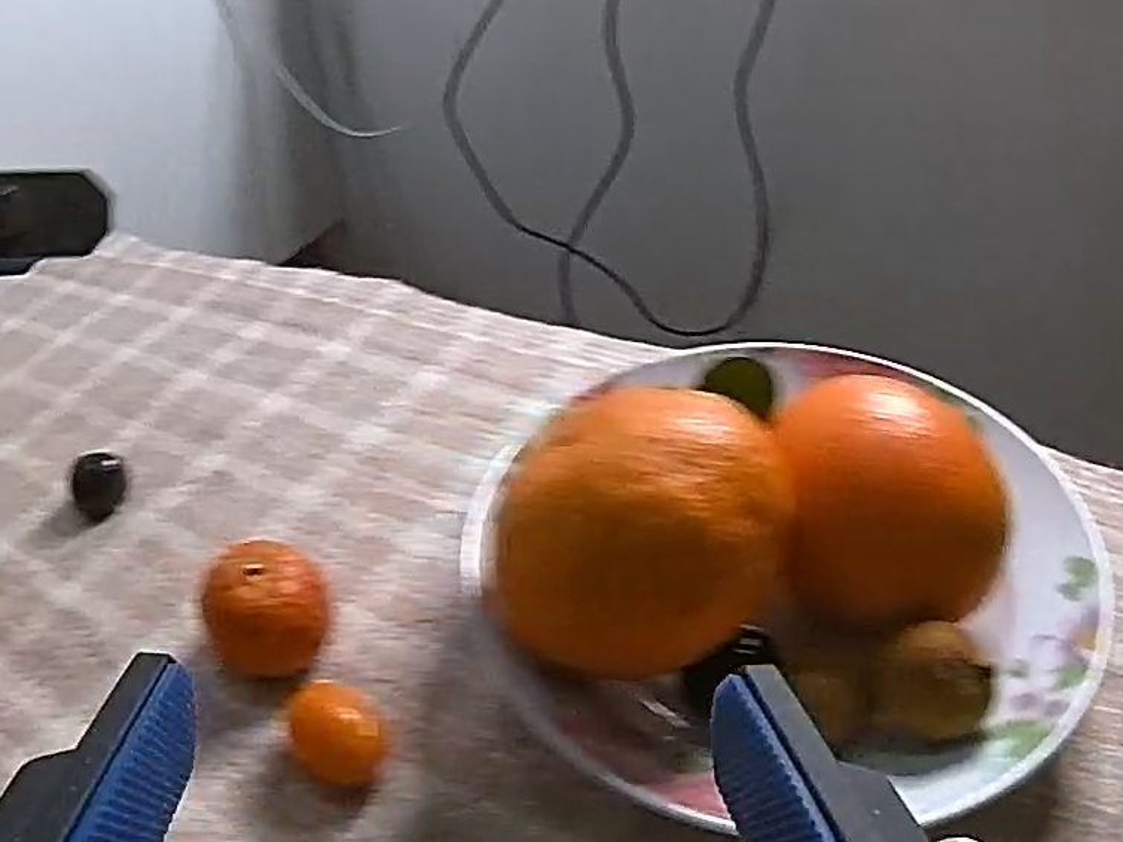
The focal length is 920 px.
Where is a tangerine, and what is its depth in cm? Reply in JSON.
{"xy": [643, 515], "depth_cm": 18.0}
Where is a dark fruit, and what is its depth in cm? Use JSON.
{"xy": [97, 482], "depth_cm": 31.8}
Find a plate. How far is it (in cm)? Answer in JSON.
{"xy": [1047, 610], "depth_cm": 20.2}
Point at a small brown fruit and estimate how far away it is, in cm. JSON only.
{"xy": [931, 683], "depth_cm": 17.9}
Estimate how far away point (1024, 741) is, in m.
0.169
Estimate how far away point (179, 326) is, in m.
0.422
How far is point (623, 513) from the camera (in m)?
0.181
